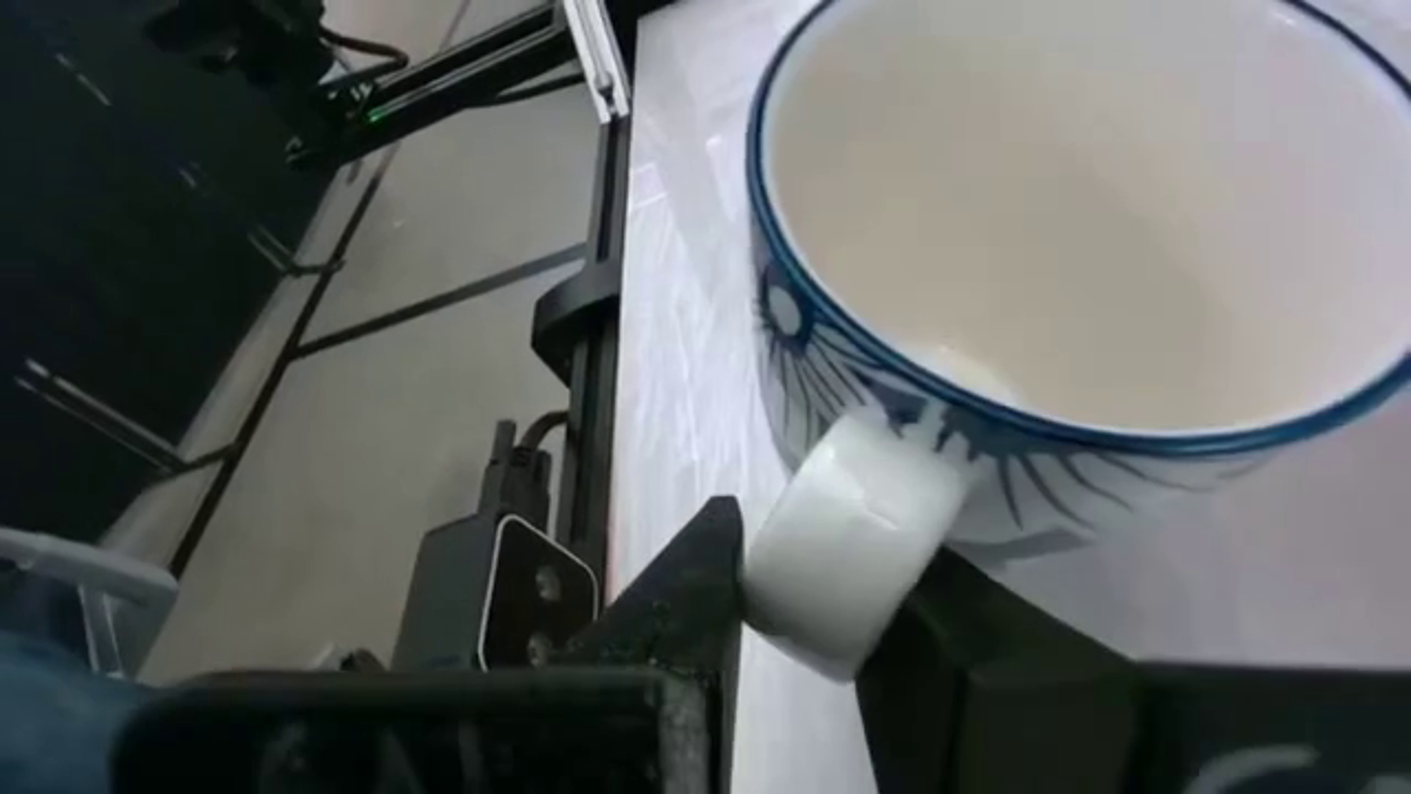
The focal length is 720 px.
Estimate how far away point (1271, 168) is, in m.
0.097
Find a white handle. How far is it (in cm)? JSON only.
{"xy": [849, 539], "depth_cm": 7.8}
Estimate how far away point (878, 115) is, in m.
0.103
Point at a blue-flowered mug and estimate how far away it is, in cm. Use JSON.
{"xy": [1081, 188], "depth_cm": 10.5}
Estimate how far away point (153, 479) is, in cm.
201.4
